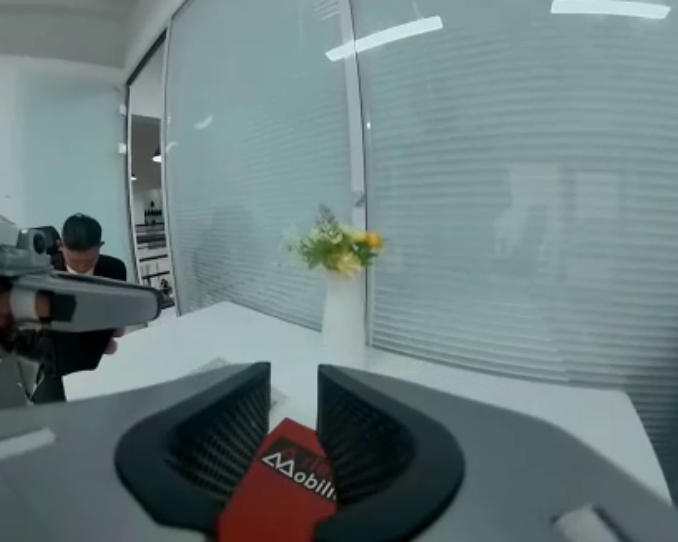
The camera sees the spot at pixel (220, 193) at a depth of 0.855 m.
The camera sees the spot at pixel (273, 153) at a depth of 0.689 m.
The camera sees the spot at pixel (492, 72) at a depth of 0.381 m.
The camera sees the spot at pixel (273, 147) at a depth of 0.683 m.
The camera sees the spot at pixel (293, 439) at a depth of 0.330 m.
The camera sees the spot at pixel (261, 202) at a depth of 0.753 m.
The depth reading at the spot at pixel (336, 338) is 0.506 m.
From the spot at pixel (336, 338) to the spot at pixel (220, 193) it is 0.711 m.
